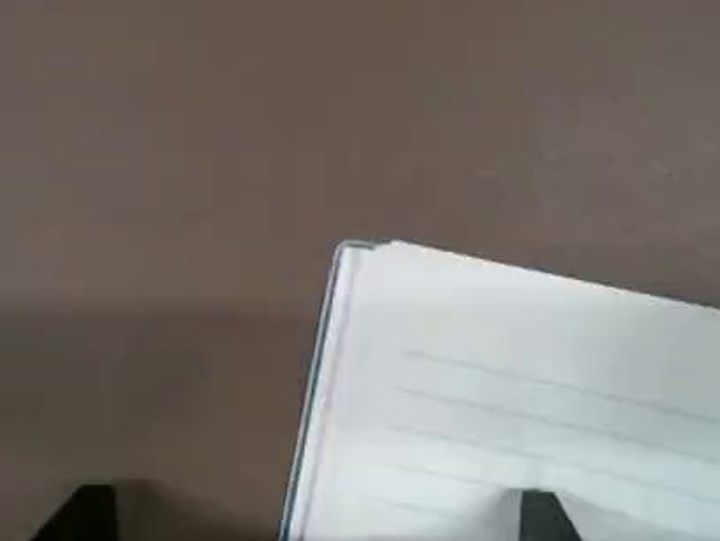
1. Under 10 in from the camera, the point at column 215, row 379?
yep
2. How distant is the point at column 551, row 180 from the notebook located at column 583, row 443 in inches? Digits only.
2.2
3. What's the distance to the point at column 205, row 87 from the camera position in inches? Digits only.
5.9
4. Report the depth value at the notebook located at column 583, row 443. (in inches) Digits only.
5.6
